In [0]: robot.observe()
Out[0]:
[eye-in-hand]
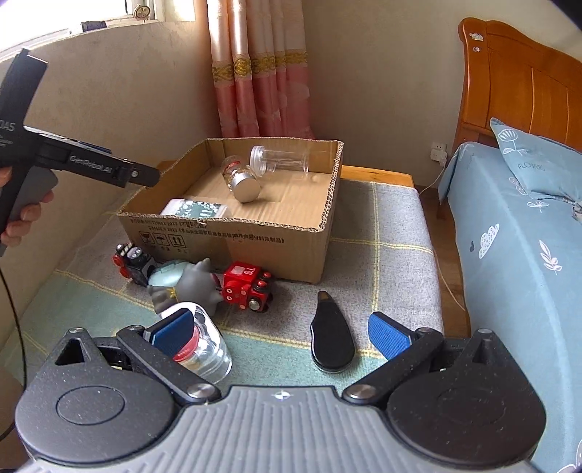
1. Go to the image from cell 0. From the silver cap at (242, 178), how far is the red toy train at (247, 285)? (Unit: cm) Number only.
17.4
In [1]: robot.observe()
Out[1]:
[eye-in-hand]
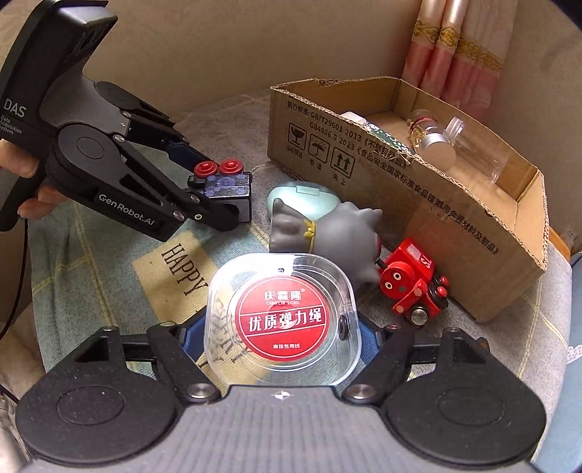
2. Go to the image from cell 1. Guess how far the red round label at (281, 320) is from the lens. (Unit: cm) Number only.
11.2
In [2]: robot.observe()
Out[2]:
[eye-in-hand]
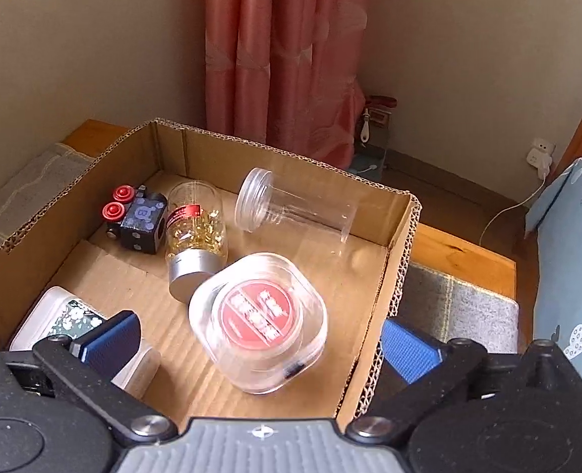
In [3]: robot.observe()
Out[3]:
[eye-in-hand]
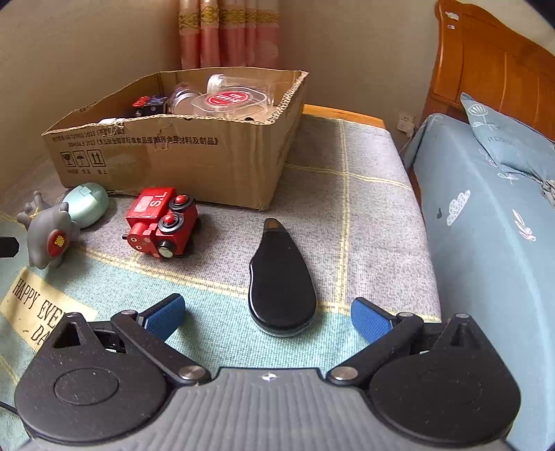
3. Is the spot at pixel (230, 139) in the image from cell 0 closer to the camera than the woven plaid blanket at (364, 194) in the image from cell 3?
No
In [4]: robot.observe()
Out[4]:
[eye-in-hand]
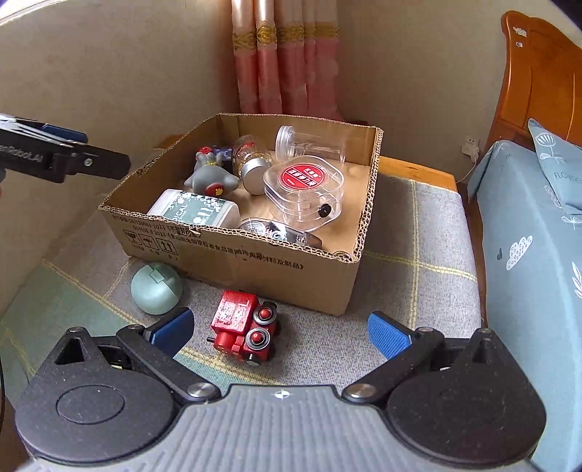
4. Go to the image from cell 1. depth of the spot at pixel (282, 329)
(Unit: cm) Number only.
11.0
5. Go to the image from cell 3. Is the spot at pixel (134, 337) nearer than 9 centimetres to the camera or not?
Yes
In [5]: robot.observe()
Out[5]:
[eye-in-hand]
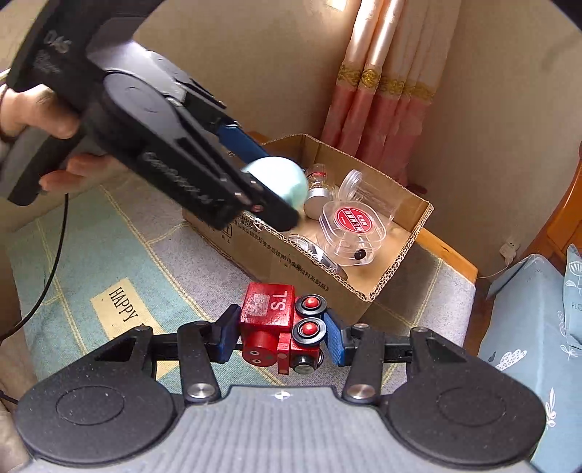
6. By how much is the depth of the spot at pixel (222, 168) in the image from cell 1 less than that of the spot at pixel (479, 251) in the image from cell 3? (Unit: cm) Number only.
26.8
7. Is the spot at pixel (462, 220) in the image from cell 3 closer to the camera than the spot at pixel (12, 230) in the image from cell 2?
No
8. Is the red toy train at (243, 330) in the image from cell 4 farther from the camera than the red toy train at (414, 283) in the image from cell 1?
Yes
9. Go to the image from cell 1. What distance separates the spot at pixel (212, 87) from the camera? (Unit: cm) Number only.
34.2
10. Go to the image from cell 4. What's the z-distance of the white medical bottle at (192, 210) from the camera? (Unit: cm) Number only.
24.6
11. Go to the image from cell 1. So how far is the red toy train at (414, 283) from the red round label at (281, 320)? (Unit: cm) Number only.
8.9
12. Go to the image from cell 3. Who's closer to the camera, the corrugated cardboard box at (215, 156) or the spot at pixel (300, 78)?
corrugated cardboard box at (215, 156)
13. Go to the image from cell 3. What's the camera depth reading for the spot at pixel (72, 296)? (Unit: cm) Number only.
14.9
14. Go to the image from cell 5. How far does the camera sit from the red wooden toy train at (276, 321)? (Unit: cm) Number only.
12.6
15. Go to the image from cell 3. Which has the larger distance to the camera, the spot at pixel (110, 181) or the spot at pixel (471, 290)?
spot at pixel (471, 290)
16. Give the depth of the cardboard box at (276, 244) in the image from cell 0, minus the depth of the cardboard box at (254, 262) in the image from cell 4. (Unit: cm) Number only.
6.2
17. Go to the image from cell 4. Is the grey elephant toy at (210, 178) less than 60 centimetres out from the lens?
Yes
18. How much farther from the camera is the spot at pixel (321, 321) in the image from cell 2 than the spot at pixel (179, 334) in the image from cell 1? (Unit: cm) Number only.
13.0
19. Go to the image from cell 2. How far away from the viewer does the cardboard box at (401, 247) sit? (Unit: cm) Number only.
26.5
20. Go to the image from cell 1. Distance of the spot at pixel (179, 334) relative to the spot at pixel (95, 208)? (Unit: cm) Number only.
7.8
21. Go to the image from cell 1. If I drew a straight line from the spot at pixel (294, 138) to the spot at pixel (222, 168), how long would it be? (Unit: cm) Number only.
6.7
